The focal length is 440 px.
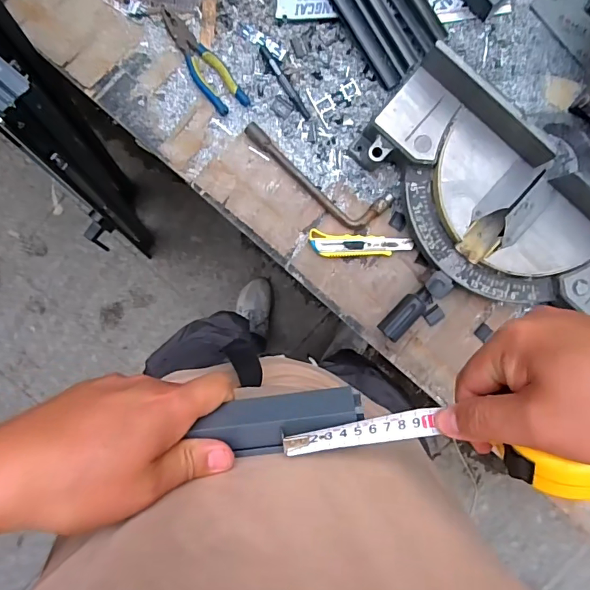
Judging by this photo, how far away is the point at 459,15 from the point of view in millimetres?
709

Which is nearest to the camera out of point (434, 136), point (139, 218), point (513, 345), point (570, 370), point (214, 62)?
point (570, 370)

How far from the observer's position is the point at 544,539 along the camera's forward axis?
147.3cm

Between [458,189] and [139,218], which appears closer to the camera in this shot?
[458,189]

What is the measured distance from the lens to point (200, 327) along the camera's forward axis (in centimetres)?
80.5

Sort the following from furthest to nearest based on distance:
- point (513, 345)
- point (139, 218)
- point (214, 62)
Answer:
point (139, 218)
point (214, 62)
point (513, 345)

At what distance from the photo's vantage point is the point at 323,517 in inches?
10.68

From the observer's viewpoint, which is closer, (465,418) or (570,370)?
(570,370)

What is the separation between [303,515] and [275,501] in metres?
0.020

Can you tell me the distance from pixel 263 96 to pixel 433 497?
2.053 ft

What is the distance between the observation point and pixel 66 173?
713 millimetres

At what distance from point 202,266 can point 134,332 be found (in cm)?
30.4

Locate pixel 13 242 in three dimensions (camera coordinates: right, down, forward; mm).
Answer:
(-890, -166, 1396)

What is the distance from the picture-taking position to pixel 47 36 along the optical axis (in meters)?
0.693

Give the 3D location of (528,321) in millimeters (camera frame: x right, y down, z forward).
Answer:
(142, 16, 268)

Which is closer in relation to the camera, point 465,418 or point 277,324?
point 465,418

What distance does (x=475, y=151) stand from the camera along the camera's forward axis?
649 mm

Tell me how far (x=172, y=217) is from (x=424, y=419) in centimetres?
126.2

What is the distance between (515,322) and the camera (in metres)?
0.274

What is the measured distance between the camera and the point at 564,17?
0.673 meters

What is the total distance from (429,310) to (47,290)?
1.234 meters

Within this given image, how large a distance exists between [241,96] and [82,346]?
1.050 m

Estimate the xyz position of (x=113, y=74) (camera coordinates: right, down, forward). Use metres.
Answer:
(-0.291, -0.354, 0.709)
